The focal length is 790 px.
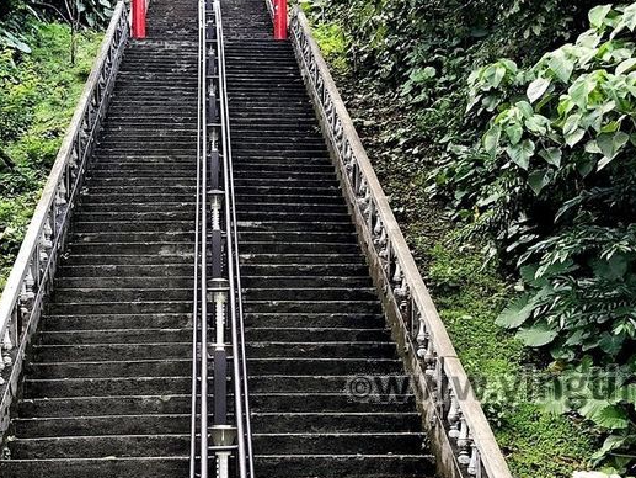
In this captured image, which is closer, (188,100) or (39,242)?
(39,242)

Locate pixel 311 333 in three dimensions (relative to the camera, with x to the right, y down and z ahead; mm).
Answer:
(-65, 935, 7794)

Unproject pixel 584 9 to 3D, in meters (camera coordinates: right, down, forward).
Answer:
(2.38, -2.04, 7.70)

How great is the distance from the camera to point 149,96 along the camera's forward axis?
45.1ft

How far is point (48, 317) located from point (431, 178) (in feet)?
18.2

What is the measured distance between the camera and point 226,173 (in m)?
9.90

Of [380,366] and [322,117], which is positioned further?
[322,117]

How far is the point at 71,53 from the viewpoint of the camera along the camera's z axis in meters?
16.6

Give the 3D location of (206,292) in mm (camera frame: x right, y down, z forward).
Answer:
(-1076, 516, 7520)

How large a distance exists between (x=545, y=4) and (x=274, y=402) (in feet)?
13.8

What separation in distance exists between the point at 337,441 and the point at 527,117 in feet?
9.48

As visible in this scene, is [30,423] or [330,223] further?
[330,223]

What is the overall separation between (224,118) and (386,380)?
19.3 feet

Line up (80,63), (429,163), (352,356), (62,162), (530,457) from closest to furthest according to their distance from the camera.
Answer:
(530,457), (352,356), (62,162), (429,163), (80,63)

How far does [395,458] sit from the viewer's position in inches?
246

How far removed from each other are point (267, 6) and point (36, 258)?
14.7 m

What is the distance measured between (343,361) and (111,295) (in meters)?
2.67

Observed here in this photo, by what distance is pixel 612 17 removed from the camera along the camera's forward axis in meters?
6.19

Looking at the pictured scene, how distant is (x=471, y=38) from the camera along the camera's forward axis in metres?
11.1

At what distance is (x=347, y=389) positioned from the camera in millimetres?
7063

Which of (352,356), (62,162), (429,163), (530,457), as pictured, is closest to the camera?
(530,457)

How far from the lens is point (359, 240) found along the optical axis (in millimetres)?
9586

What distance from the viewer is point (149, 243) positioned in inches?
366
